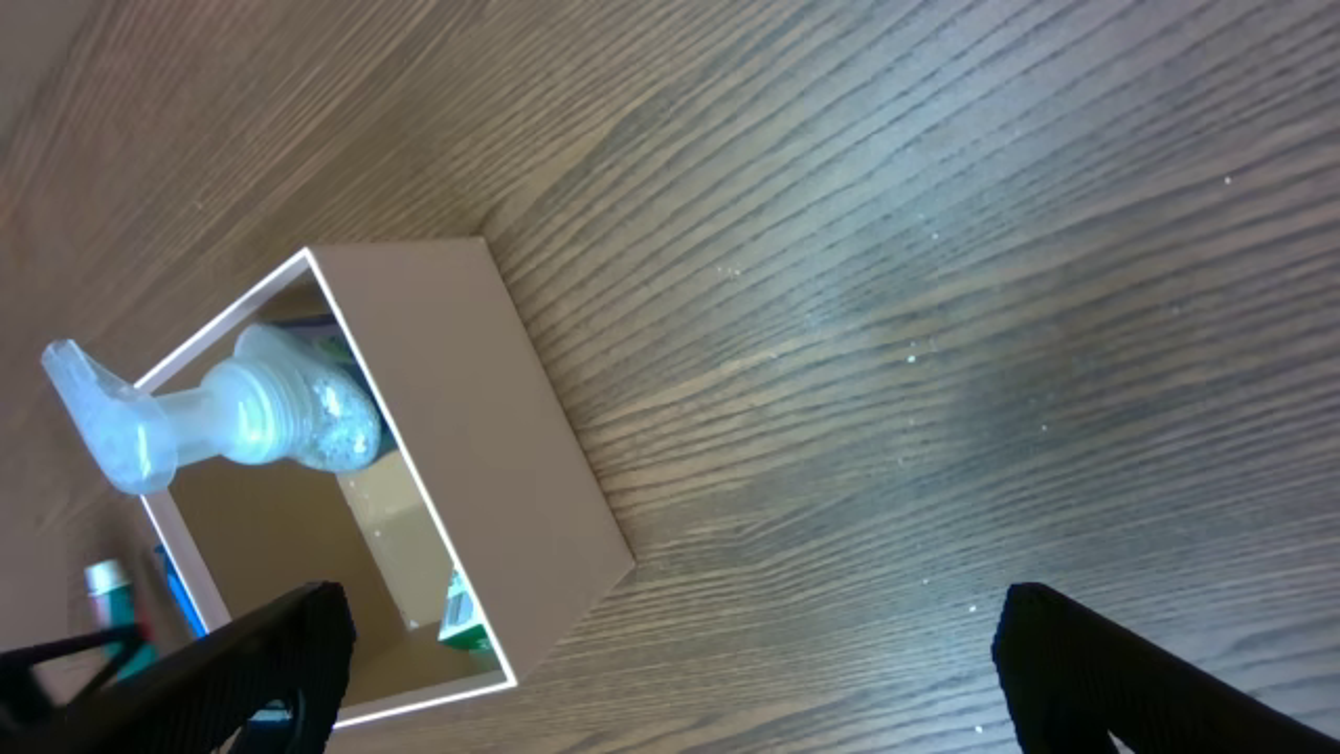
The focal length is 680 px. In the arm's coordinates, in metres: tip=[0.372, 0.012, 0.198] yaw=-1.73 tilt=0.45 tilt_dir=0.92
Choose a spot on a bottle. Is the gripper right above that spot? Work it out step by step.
Bottle: pixel (277, 407)
Going straight down, the gripper lands at: (862, 356)
Offset right in the picture ≈ -0.198 m
Offset up in the picture ≈ -0.014 m
Picture right, in the arm's axes = (cos(yaw), sin(yaw)) = (cos(-1.73), sin(-1.73)) = (-0.159, -0.987)
Picture up, in the arm's axes = (-sin(yaw), cos(yaw)) = (0.987, -0.159)
Move = offset right · picture right + offset up · picture up = -0.198 · (-0.159, -0.987) + (-0.014) · (0.987, -0.159) = (0.018, 0.198) m
Goal = tip + move = (0.372, 0.012) + (0.018, 0.198) = (0.390, 0.210) m
Length of the move = √(0.018² + 0.198²) = 0.199 m
Lined up (within 0.02 m)? 0.199 ≥ 0.02, so no
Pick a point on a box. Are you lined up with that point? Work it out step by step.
Box: pixel (486, 478)
Going straight down, the gripper lands at: (862, 356)
Offset right in the picture ≈ -0.141 m
Offset up in the picture ≈ -0.051 m
Picture right, in the arm's axes = (cos(yaw), sin(yaw)) = (cos(-1.73), sin(-1.73)) = (-0.159, -0.987)
Picture up, in the arm's axes = (-sin(yaw), cos(yaw)) = (0.987, -0.159)
Move = offset right · picture right + offset up · picture up = -0.141 · (-0.159, -0.987) + (-0.051) · (0.987, -0.159) = (-0.028, 0.147) m
Goal = tip + move = (0.372, 0.012) + (-0.028, 0.147) = (0.344, 0.159) m
Length of the move = √((-0.028)² + 0.147²) = 0.150 m
Lined up (within 0.02 m)? 0.150 ≥ 0.02, so no
